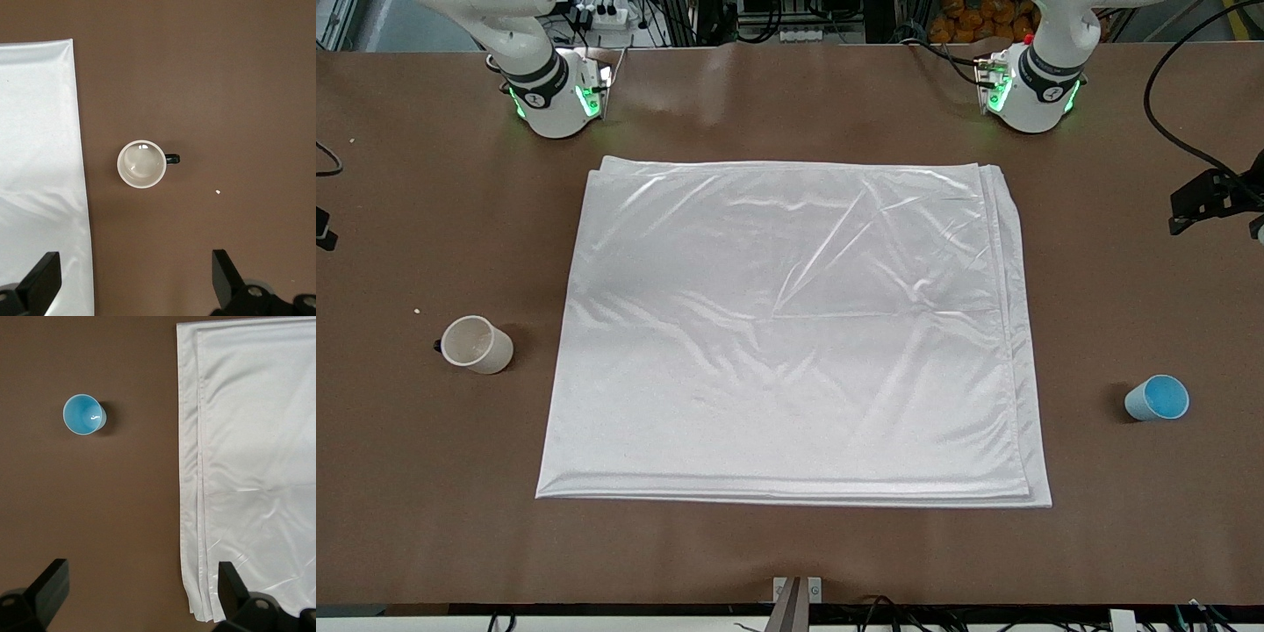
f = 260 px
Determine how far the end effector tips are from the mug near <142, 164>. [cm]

42

